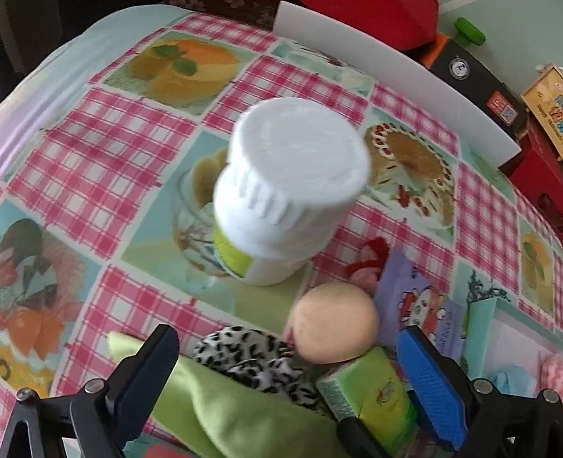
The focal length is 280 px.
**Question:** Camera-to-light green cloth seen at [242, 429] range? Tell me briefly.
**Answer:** I'd say 10.3 cm.

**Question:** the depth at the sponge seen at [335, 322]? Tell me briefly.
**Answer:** Close to 13.9 cm.

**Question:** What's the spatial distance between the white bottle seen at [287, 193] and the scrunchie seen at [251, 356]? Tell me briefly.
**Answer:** About 9.5 cm apart.

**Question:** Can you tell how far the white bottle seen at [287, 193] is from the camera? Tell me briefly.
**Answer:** Somewhere near 8.3 cm.

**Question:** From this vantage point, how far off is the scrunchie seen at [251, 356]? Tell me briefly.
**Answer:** I'd estimate 13.5 cm.

